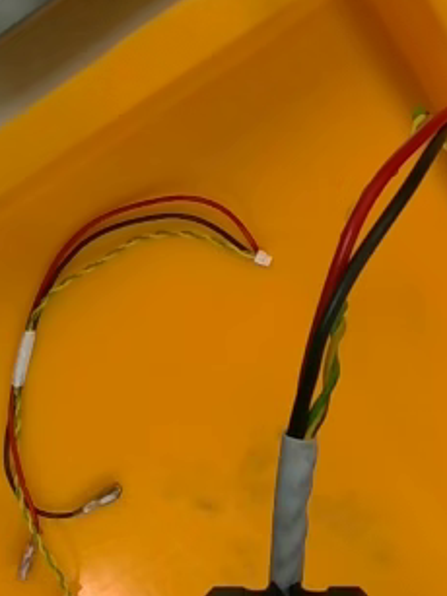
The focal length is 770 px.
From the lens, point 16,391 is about 303 mm away.
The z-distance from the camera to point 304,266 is 284 mm.
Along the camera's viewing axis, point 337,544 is 318 mm out.
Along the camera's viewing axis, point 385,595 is 324 mm out.
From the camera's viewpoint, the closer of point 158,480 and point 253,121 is point 253,121.
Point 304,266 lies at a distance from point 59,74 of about 112 mm.
